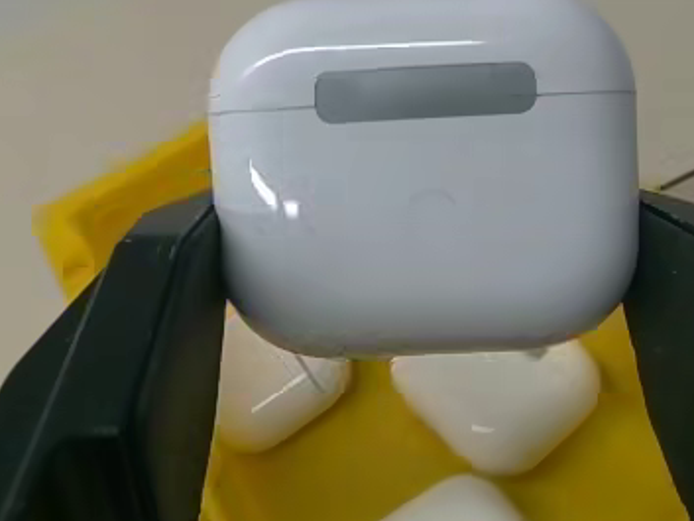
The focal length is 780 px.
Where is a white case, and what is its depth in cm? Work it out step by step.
Pixel: (427, 168)
Edge pixels: (214, 181), (636, 162)
Apparent span = √((636 − 214)² + (181 − 162)²) = 422 px
Physical span ≈ 4.9 cm
Distance = focal length × physical span / apparent span = 780 × 4.9 / 422 = 9.1 cm
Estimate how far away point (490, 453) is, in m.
0.203
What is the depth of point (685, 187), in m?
0.278
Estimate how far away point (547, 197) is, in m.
0.087
